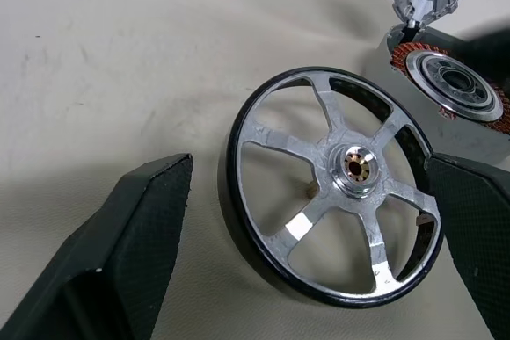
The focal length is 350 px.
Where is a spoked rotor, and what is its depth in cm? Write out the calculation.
Position in the image: (338, 187)
Endpoints: (310, 68), (343, 306)
Size in the image = sqrt((343 - 310)**2 + (306 - 68)**2) = 240 px
Real size ~ 8.5 cm
Distance from the camera = focal length * real size / size in the image = 350 * 8.5 / 240 = 12.4 cm
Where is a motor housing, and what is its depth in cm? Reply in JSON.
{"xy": [422, 104], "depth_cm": 16.6}
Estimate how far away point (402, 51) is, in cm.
19.6
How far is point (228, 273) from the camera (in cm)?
10.8
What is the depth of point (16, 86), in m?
0.129
